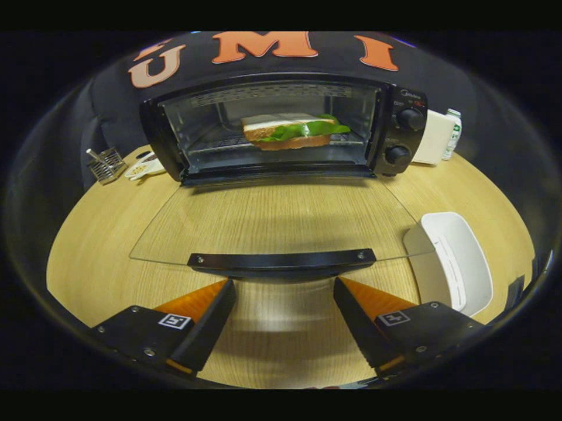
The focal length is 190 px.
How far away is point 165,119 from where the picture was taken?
7.84 inches

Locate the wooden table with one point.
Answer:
(97, 245)

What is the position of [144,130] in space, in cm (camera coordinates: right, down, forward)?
(-19.1, -13.1, 19.3)

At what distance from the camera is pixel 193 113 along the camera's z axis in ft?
0.82

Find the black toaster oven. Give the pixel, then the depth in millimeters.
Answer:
[278,126], 196 millimeters

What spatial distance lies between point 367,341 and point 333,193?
0.747 feet

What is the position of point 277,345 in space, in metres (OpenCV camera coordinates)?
(-0.004, 0.139, 0.132)

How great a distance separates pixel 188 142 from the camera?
0.26 m

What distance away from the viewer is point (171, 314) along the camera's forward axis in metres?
0.07

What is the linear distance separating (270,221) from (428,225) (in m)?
0.19

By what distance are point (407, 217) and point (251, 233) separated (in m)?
0.22

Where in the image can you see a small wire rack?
(105,164)

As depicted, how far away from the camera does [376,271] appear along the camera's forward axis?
0.18 meters

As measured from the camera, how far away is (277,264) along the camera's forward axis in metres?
0.16

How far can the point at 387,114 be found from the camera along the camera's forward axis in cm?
18.1

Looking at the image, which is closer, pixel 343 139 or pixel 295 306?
pixel 295 306

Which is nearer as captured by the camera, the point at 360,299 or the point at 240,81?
the point at 360,299

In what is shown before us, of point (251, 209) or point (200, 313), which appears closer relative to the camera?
point (200, 313)

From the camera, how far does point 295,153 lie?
0.925ft

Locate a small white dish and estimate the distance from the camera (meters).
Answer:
(146,167), 0.386 meters

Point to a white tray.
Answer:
[457, 263]

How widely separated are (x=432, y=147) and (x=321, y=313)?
39.3 cm

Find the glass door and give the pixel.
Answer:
(278,220)
